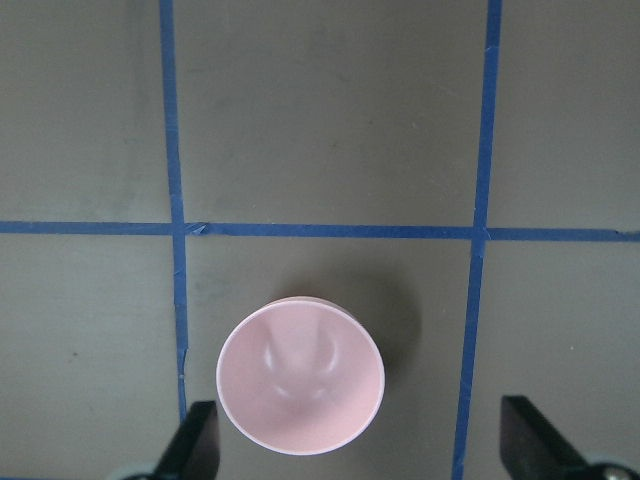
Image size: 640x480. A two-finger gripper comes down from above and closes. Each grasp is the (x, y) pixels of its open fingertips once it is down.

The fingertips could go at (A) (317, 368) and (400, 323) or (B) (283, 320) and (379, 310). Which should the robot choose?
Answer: A

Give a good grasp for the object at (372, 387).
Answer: [[321, 365], [393, 376]]

